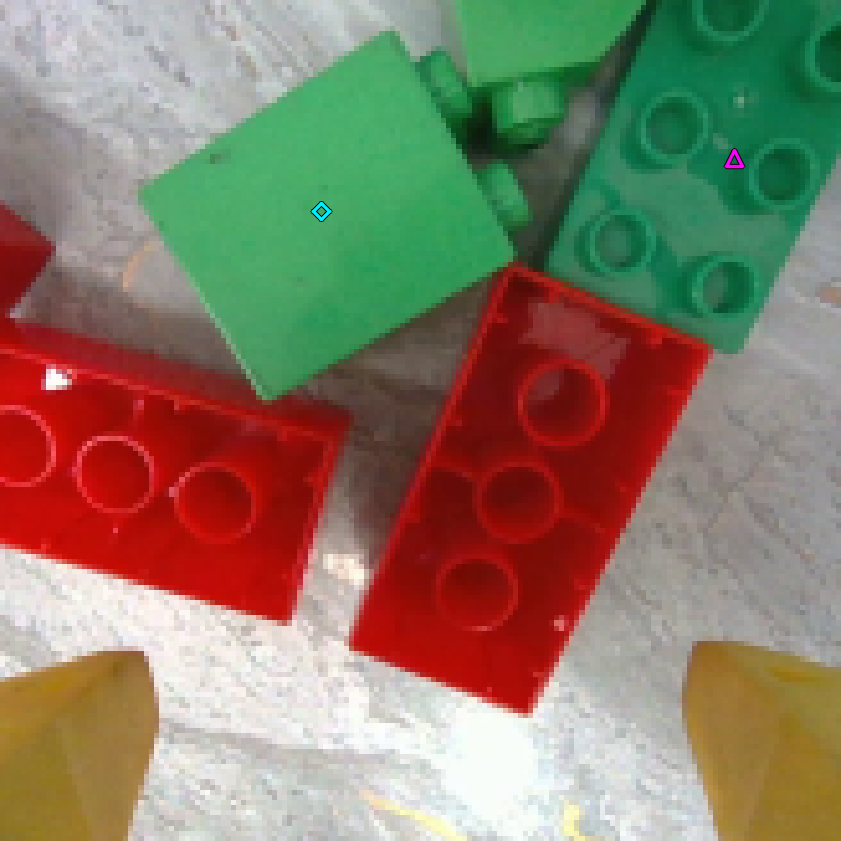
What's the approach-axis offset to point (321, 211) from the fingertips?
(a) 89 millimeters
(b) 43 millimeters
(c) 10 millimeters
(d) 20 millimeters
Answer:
d
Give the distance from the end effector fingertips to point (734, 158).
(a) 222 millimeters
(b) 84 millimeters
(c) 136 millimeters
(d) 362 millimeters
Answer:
b
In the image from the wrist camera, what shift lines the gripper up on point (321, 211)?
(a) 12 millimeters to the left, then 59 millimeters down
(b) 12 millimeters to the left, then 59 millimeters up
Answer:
b
